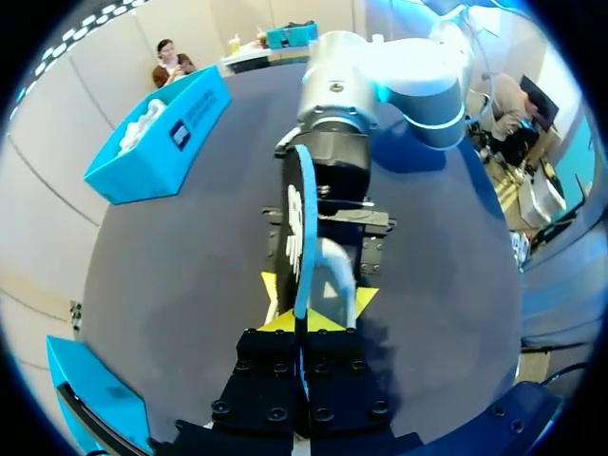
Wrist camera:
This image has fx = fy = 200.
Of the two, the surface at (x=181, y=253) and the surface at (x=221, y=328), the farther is the surface at (x=181, y=253).
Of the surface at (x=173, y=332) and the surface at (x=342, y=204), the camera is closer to the surface at (x=342, y=204).
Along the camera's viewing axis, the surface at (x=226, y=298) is 244 millimetres out.
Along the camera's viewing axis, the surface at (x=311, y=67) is 190 millimetres out.
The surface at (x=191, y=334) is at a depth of 225 millimetres.
